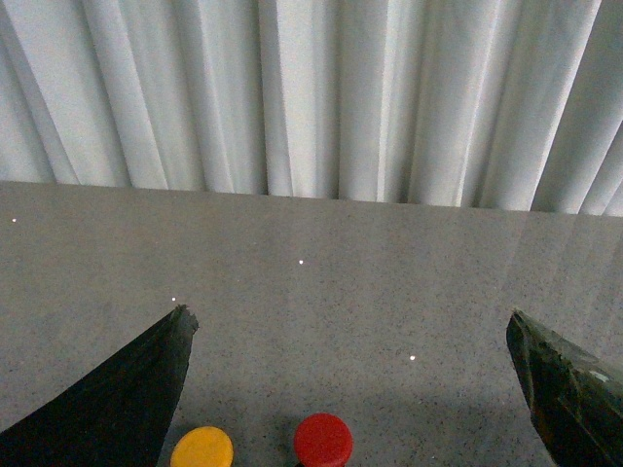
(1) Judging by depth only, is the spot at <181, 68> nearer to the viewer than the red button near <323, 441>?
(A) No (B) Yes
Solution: (A)
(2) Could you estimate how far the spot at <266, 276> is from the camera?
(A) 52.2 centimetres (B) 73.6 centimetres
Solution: (A)
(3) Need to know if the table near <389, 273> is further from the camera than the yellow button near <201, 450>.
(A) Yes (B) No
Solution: (A)
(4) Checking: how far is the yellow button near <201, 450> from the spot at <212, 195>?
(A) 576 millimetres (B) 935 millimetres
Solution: (A)
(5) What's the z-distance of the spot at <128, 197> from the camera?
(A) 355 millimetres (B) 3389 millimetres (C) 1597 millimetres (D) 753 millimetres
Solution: (D)
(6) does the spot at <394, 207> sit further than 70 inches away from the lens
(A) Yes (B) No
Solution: (B)
